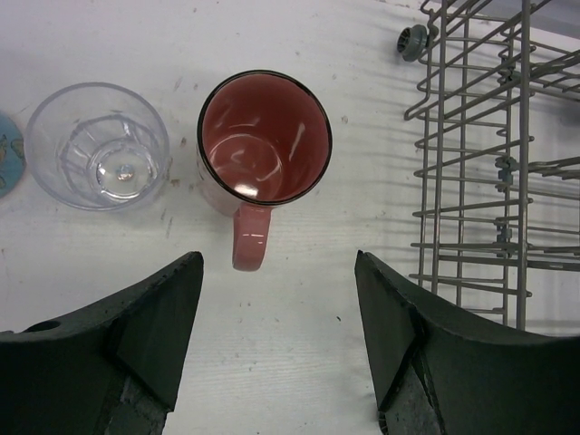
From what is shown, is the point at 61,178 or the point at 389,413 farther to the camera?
the point at 61,178

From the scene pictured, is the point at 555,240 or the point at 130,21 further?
the point at 555,240

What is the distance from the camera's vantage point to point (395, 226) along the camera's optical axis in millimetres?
370

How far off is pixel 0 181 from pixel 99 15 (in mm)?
167

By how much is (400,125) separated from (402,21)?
12.1 cm

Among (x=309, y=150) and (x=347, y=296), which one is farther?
(x=347, y=296)

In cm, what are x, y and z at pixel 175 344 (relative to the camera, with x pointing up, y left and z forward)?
(-4.2, 4.0, 11.8)

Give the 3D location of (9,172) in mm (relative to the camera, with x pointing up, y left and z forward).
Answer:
(36, 216, 264)

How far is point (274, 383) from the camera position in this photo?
1.064 feet

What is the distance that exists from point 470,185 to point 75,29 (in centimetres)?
42.1

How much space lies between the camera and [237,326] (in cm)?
32.0

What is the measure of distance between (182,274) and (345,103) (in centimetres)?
29.2

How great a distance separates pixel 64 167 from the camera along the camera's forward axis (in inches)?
9.92

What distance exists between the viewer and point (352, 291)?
35.2cm

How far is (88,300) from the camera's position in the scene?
0.290 m

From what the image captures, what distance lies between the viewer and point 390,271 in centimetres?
12.3

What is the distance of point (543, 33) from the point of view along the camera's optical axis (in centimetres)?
44.6

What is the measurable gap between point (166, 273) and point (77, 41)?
0.961 feet

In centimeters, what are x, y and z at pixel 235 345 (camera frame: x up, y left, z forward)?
(-11.3, 5.5, 31.8)

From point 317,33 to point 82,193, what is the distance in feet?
0.892

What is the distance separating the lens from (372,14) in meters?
0.382

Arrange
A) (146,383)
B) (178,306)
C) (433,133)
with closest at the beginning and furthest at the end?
(146,383) < (178,306) < (433,133)

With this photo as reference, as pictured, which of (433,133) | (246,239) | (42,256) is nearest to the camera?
(246,239)
